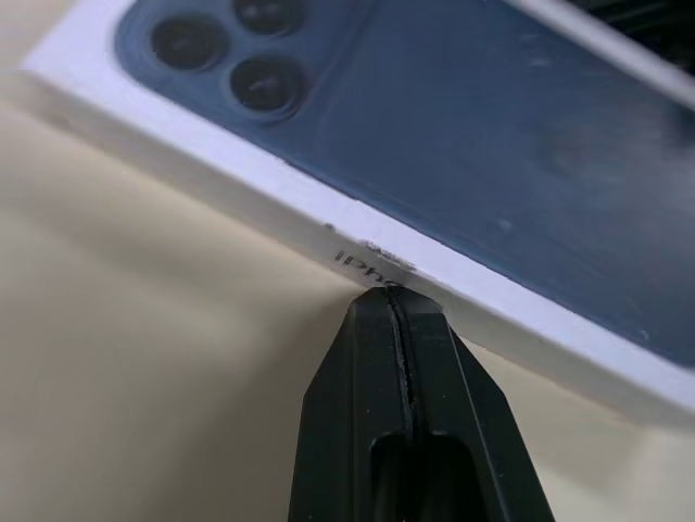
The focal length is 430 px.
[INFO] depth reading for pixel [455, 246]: 8.5cm
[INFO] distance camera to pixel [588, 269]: 9.1cm
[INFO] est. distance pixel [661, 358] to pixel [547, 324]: 2.8cm
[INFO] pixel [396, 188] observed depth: 8.6cm
